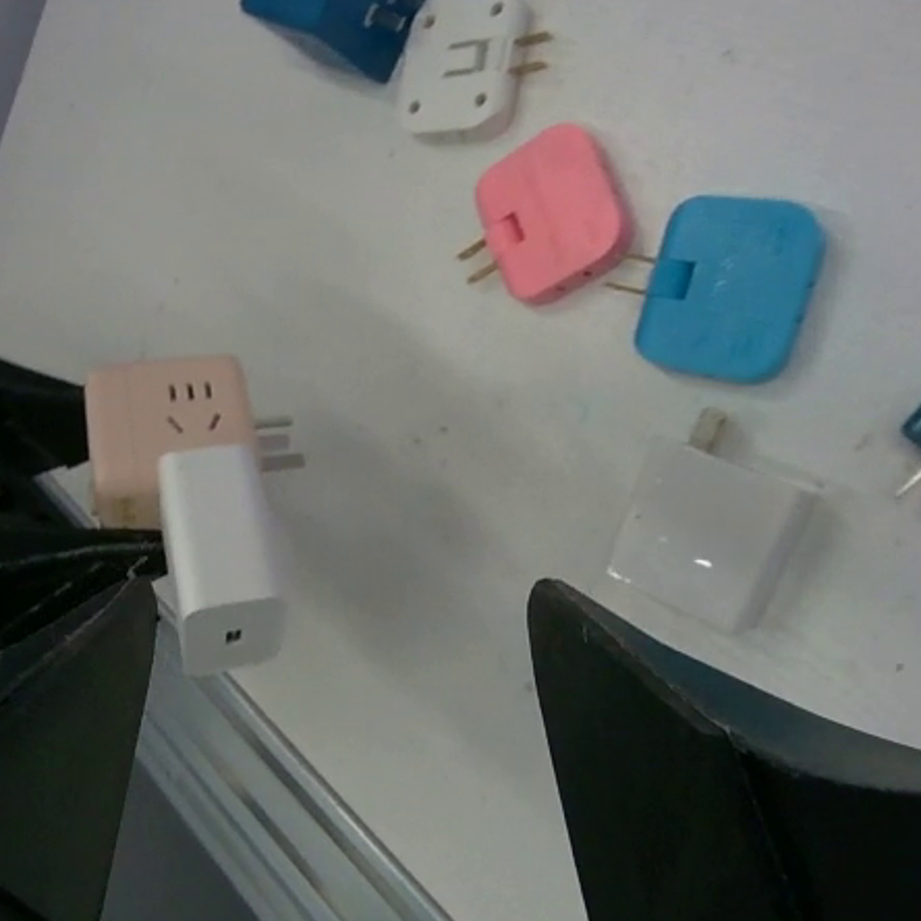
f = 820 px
Prompt: Reading across the image the way English is read, which one comes later, the separate white plug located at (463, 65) or the blue socket block located at (735, 272)?
A) the separate white plug
B) the blue socket block
Response: B)

Prompt: Pushing the separate white plug in a straight line until it touches the blue socket block located at (735, 272): which way does the separate white plug travel in the camera's view, left or right?
A) right
B) left
Response: A)

Prompt: Taking image rows numbered from the bottom, is the row of the blue socket block located at (735, 272) minus the row of the separate white plug negative or positive?
A) positive
B) negative
Response: B)

